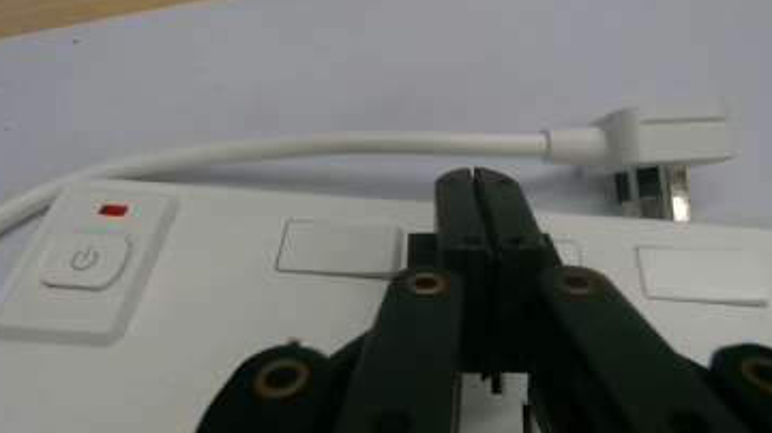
<question>Taking depth into account, what's the distance between the power button at (84,260) and the power strip at (172,277)?</question>
<answer>0.020 metres</answer>
<question>Tell me the width of the power button at (84,260) in the real world.</question>
<answer>0.019 metres</answer>
<question>Tell me the distance between the camera and the power button at (84,260).</question>
<answer>0.107 metres</answer>
